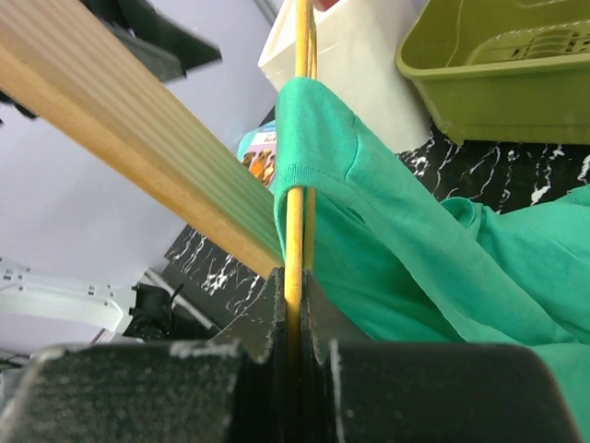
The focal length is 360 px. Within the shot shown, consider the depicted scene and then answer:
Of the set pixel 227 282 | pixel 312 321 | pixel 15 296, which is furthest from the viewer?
pixel 227 282

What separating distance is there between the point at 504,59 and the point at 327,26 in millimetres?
327

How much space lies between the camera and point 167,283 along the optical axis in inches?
33.22

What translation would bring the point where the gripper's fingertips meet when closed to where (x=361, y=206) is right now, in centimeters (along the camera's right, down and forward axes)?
(3.1, -2.8, 1.6)

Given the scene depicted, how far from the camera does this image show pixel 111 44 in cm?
13.1

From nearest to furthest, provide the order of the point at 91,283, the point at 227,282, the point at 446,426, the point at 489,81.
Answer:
1. the point at 446,426
2. the point at 489,81
3. the point at 91,283
4. the point at 227,282

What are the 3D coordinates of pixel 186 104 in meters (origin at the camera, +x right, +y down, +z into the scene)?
(-0.276, -0.297, 0.887)

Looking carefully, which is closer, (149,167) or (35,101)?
(35,101)

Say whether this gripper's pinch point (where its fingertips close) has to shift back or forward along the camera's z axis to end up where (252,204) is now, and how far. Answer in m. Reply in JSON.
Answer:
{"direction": "forward", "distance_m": 0.029}

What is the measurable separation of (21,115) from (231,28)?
1.706ft

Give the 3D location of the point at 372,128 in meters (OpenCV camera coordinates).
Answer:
(0.127, -0.165, 0.616)

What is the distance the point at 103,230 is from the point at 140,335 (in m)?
0.363

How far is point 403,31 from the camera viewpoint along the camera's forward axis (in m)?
0.558

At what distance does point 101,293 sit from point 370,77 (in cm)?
52.1

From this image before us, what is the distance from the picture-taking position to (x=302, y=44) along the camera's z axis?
0.157 meters

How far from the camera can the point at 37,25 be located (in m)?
0.106

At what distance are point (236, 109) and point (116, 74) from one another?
896 millimetres

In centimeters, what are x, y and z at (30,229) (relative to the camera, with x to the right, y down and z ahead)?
(-55.1, 0.8, 73.4)

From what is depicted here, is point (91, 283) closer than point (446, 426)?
No

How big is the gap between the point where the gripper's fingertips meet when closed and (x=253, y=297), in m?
0.533

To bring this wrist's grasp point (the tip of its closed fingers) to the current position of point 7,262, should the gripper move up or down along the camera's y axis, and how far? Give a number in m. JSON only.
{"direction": "down", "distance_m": 0.033}

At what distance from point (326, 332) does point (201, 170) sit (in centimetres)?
9.8

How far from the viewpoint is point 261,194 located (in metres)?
0.193

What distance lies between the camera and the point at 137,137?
0.410 feet

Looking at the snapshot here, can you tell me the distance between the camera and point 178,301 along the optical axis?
780 mm

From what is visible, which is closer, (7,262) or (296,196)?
(296,196)

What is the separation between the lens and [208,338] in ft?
2.131
